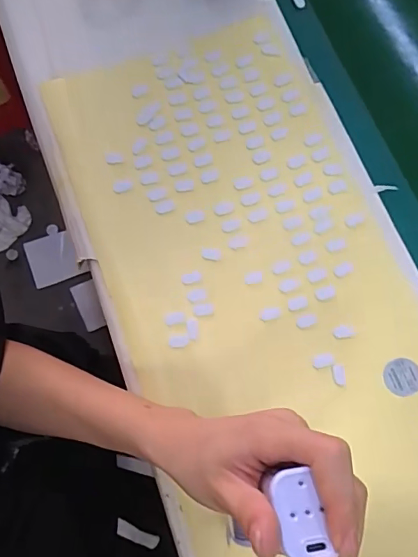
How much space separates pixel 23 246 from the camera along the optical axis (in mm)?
1207

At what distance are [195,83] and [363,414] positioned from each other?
0.338 meters

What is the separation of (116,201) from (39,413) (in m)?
0.197

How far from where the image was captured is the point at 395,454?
358mm

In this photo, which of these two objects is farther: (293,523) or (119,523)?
(119,523)

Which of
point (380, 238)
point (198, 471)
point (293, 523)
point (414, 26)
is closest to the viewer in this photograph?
point (293, 523)

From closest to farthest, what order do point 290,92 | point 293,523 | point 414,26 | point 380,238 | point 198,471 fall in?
point 293,523, point 198,471, point 380,238, point 290,92, point 414,26

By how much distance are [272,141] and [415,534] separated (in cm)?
34.8

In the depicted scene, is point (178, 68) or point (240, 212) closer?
point (240, 212)

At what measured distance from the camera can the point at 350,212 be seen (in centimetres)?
42.1

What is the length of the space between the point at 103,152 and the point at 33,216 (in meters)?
0.918

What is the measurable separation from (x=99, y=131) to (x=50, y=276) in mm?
837

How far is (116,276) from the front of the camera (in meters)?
0.408

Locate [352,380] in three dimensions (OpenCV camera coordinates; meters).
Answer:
(0.114, 0.082, 0.370)

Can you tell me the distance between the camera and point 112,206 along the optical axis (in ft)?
1.383

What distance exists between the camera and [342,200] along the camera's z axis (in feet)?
1.391

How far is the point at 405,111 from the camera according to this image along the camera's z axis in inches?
26.38

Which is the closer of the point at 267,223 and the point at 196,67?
the point at 267,223

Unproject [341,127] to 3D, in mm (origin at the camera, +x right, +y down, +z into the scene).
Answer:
(122, -139, 451)

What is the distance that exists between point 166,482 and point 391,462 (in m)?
0.174

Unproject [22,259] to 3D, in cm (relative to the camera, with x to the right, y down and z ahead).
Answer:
(-49.4, -5.0, 120.4)

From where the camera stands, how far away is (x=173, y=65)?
46.6 cm

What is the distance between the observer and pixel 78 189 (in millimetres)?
428
